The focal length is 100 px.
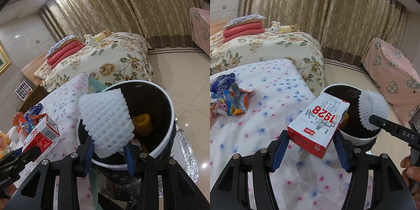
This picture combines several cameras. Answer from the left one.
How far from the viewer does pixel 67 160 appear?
2.67 inches

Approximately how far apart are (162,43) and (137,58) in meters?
1.268

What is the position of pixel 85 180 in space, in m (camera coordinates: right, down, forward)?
(-0.033, 0.126, 0.130)

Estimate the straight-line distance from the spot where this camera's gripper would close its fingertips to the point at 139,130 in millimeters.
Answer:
187

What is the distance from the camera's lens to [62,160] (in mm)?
67

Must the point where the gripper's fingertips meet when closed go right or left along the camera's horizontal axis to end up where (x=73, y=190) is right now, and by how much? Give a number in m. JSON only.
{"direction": "left", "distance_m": 0.024}

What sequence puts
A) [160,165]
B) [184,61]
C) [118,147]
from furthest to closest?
[184,61]
[118,147]
[160,165]

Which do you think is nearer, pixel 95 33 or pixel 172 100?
pixel 172 100

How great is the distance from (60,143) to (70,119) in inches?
2.41

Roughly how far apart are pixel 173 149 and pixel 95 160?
302 millimetres

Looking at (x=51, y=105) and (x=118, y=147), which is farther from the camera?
(x=51, y=105)

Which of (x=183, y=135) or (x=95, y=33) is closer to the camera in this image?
(x=183, y=135)

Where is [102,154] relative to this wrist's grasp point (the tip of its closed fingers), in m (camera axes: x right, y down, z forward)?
(-0.008, 0.006, -0.034)

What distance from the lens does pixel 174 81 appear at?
2.502ft

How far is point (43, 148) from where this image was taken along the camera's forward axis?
0.451 ft

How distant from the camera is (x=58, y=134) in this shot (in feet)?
0.507

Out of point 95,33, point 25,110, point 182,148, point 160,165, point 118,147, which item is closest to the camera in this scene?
point 160,165

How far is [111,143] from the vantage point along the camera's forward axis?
3.52 inches

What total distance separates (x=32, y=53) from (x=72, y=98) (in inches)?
81.54

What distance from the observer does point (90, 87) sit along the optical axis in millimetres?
390

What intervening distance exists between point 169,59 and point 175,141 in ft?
4.046

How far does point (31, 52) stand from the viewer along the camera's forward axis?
139.8 centimetres

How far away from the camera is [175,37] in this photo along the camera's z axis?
111.4 centimetres

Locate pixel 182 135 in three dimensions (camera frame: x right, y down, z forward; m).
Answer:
(0.310, 0.116, 0.293)

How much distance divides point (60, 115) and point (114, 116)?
200 millimetres

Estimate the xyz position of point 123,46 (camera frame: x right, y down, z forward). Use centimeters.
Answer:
(14.7, -47.6, 69.0)

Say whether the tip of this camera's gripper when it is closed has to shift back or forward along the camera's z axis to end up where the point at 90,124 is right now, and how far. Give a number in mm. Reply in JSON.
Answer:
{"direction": "back", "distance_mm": 26}
